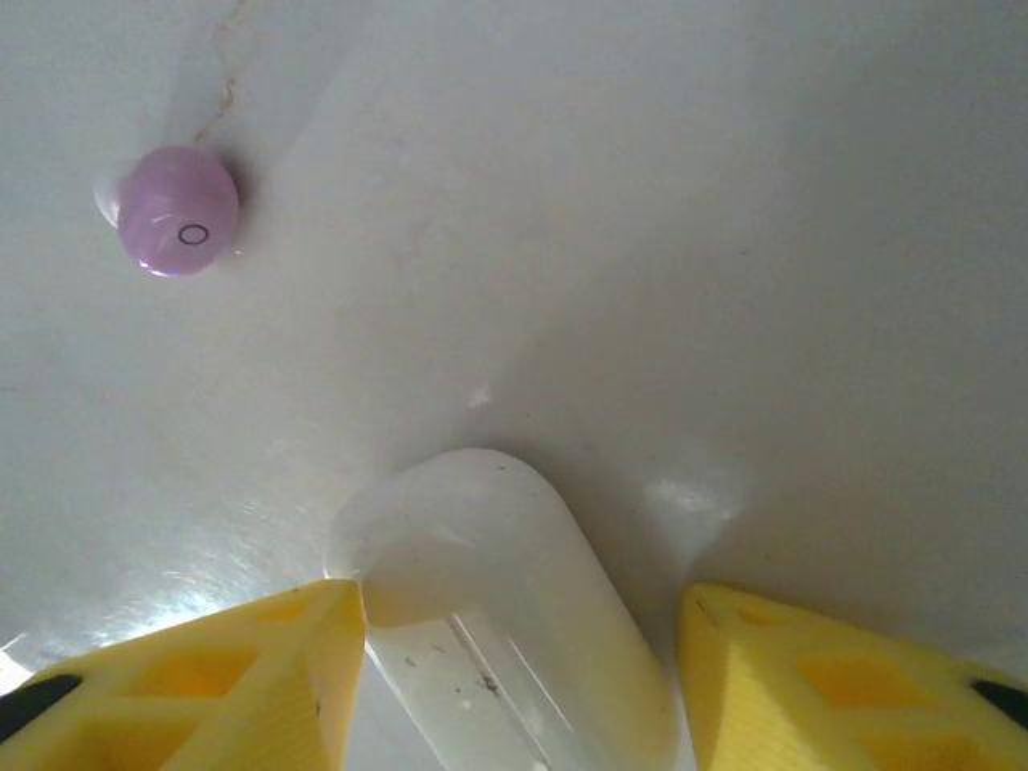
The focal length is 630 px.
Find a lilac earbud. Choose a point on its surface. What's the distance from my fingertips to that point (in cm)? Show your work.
Where the fingertips would meet: pixel (519, 611), depth ≈ 9.4 cm
Lilac earbud: pixel (180, 196), depth ≈ 9.1 cm
Ahead = object depth − fingertip depth = 9.1 − 9.4 = -0.3 cm
Right of the fingertips ≈ -4.9 cm
Down from the fingertips ≈ -6.1 cm
Distance = √(ahead² + right² + down²) = √((-0.3)² + (-4.9)² + (-6.1)²) = 7.8 cm
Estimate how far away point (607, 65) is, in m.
0.068
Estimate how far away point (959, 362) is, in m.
0.065
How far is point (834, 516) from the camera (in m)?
0.077
